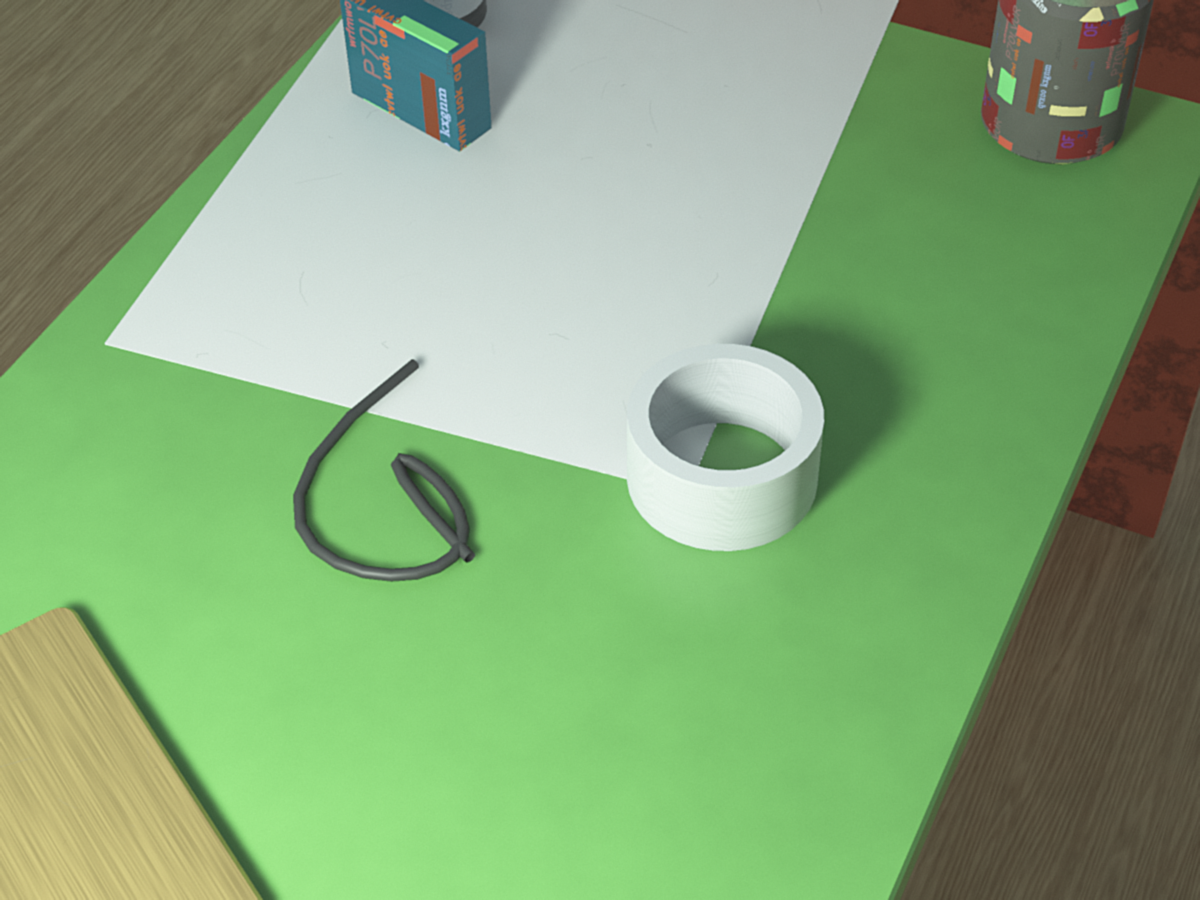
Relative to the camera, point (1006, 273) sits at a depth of one hundred thirteen centimetres.
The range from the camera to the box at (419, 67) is one hundred eighteen centimetres.
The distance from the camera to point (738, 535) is ninety-nine centimetres.
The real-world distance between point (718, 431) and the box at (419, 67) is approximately thirty centimetres.
